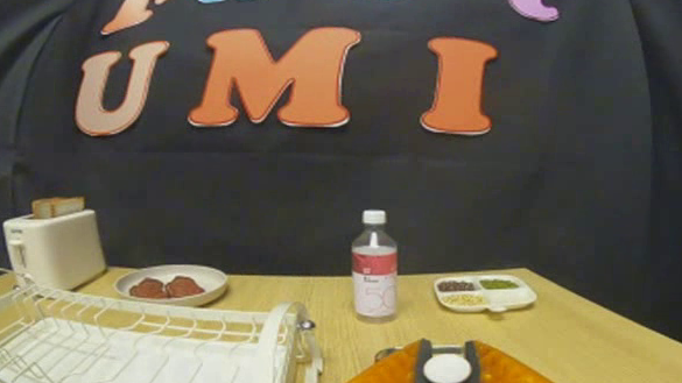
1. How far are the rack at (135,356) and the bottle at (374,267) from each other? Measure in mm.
Approx. 327 millimetres.
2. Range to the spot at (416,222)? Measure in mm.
Approx. 763 millimetres.
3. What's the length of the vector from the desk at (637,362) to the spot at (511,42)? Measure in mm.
Approx. 787 millimetres.
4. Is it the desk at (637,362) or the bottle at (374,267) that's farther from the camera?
The bottle.
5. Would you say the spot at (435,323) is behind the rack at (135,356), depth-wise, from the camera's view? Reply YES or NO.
YES.
